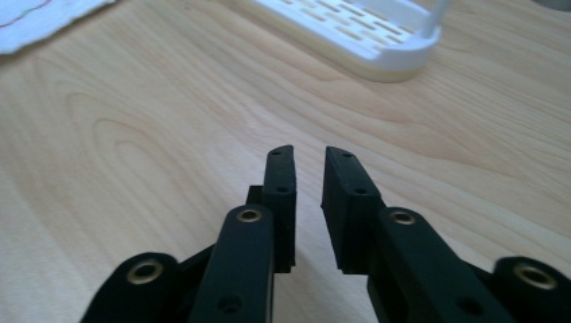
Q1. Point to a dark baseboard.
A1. No dark baseboard in view

Q2. Give the pixel coordinates of the cloth.
A2. (34, 23)

Q3. please estimate depth for the point at (24, 100)
Give it in inches. A rough figure will do. Leave out the unit.
A3. 7

Q4. in the picture how much farther away the point at (150, 80) is than the point at (179, 306)
Give it in inches. A rough figure will do. Leave out the unit.
A4. 5

